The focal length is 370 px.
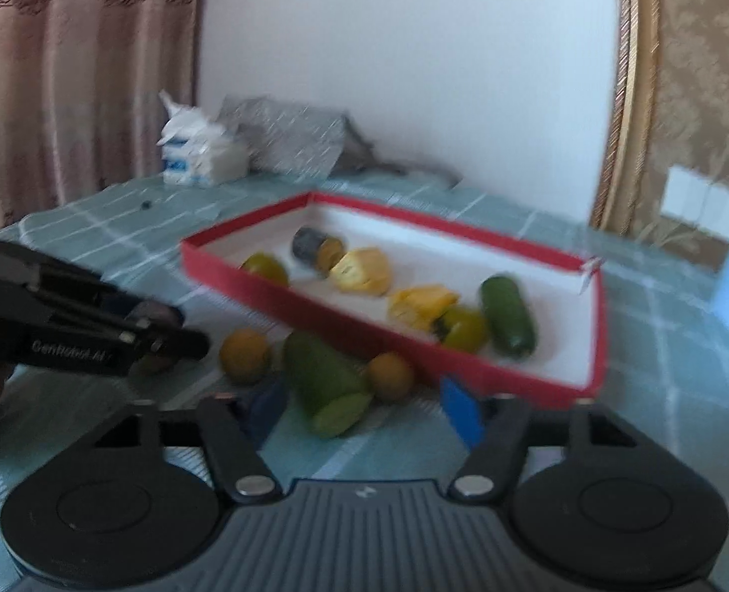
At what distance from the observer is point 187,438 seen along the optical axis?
0.252 ft

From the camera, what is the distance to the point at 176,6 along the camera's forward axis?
86.3 cm

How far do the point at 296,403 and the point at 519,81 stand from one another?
2.442 feet

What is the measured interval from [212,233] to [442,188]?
0.422 metres

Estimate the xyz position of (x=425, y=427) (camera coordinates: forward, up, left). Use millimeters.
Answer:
(184, -68, -32)

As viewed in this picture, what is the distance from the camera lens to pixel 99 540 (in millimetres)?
36

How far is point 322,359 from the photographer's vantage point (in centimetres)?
17.9

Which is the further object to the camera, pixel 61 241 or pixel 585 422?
pixel 61 241

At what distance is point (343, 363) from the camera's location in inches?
7.05

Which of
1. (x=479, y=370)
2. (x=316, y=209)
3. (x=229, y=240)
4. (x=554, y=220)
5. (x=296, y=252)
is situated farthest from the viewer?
(x=554, y=220)

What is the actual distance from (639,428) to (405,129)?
2.559 feet

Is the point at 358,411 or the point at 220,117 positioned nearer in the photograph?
the point at 358,411

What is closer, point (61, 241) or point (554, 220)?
point (61, 241)

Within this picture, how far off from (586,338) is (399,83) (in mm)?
732

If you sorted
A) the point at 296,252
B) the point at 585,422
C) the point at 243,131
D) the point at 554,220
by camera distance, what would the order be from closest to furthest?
the point at 585,422, the point at 296,252, the point at 554,220, the point at 243,131

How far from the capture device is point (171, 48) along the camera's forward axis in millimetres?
929

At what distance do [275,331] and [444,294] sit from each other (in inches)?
4.53

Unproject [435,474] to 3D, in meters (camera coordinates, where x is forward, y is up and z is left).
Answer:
(0.158, -0.083, -0.033)

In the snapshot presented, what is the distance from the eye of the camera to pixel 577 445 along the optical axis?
0.063 m

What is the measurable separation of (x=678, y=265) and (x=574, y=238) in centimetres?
18.8

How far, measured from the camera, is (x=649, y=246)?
1.599 feet

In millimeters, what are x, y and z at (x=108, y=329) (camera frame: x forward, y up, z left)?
(139, -15, 114)

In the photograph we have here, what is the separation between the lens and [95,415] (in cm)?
16.0
